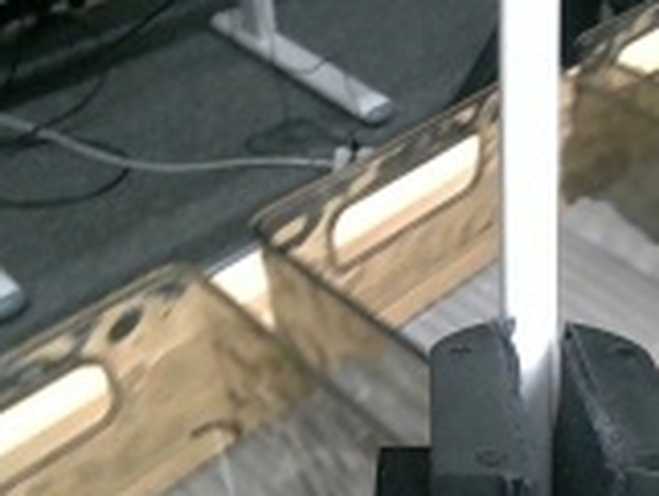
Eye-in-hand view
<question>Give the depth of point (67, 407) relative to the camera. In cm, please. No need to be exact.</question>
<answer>Roughly 28 cm.</answer>
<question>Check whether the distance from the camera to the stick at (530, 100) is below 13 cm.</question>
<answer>Yes.</answer>
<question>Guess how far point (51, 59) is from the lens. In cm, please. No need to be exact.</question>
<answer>Roughly 188 cm.</answer>
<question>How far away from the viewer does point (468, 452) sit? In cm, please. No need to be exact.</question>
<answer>Roughly 8 cm.</answer>
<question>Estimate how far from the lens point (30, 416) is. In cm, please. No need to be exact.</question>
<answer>Roughly 27 cm.</answer>
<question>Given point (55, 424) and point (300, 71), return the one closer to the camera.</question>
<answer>Point (55, 424).</answer>
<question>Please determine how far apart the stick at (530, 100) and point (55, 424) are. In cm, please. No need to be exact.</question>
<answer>Roughly 22 cm.</answer>
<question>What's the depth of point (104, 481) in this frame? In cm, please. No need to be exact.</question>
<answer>Roughly 30 cm.</answer>
